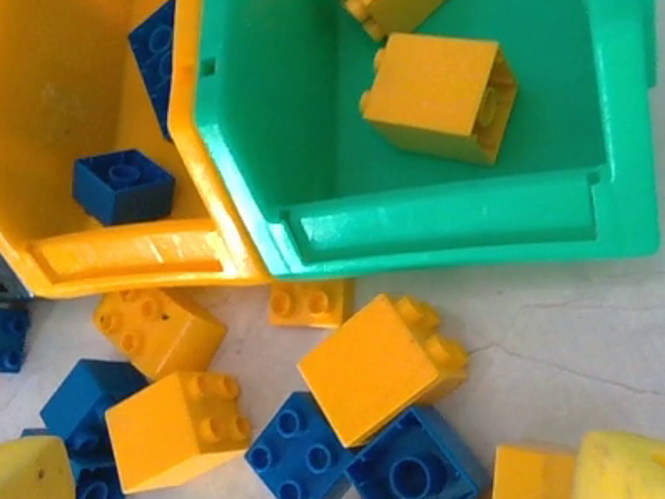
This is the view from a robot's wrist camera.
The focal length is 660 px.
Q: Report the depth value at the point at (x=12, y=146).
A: That's 10.4 in.
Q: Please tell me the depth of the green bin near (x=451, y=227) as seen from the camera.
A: About 7.6 in.
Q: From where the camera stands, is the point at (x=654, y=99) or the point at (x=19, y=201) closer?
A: The point at (x=654, y=99) is closer.
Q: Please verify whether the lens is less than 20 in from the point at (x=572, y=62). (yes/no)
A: Yes.
